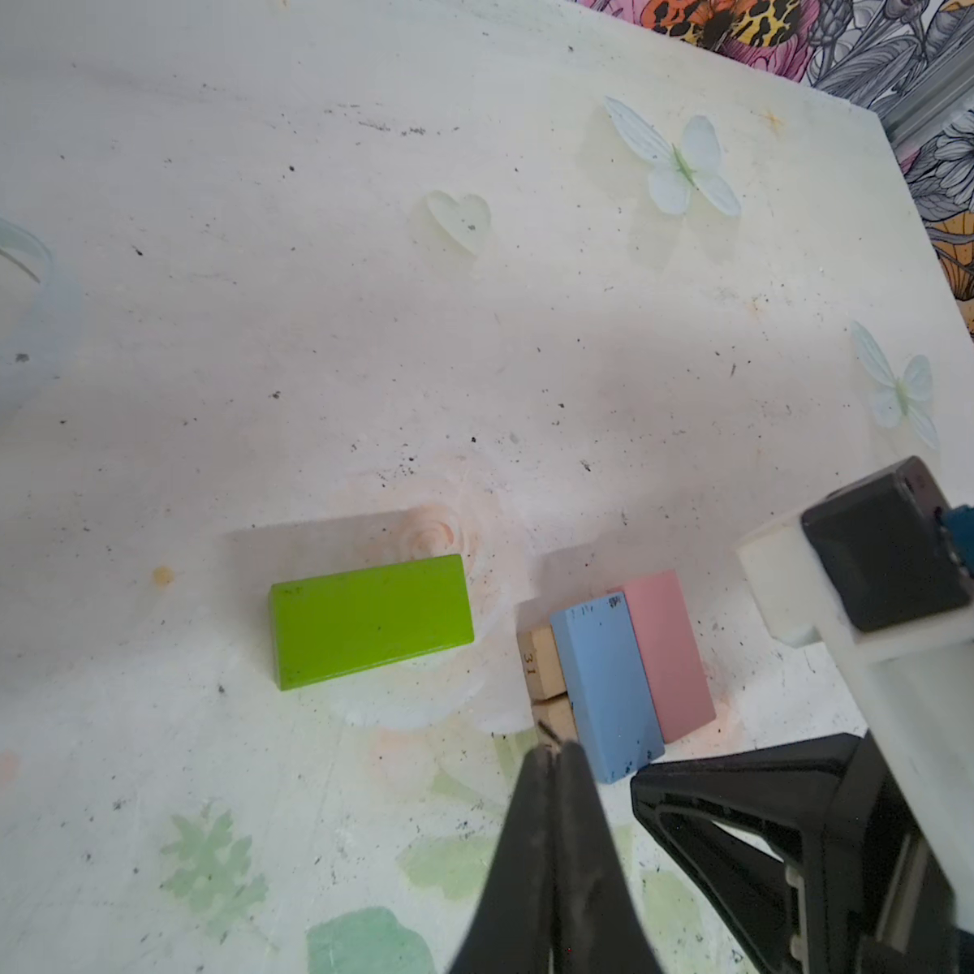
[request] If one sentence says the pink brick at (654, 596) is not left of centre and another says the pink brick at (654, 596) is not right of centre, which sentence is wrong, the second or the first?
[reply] The second.
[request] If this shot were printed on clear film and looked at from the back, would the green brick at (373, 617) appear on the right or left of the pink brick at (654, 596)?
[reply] Right.
